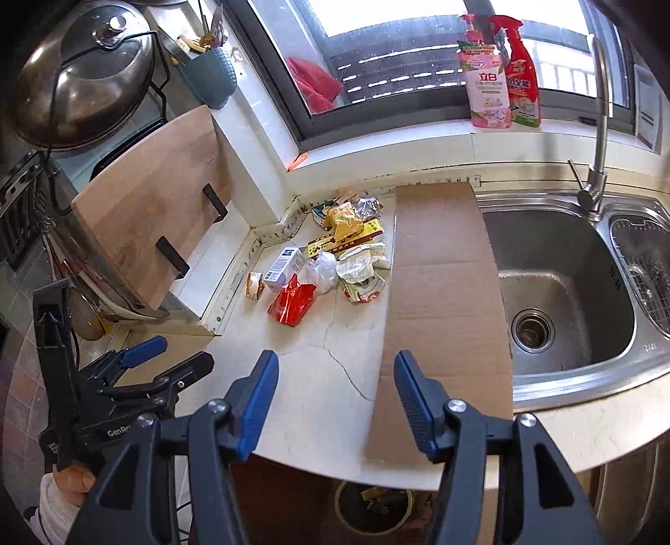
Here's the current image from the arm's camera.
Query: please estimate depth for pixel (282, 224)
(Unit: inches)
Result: 22.1 in
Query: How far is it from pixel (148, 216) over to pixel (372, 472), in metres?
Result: 0.444 m
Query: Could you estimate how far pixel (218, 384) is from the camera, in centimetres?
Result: 38.7 cm
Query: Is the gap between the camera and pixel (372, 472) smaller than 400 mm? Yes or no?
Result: Yes
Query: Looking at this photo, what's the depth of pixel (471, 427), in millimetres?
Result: 64 mm
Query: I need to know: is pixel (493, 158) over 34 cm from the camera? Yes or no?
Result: Yes
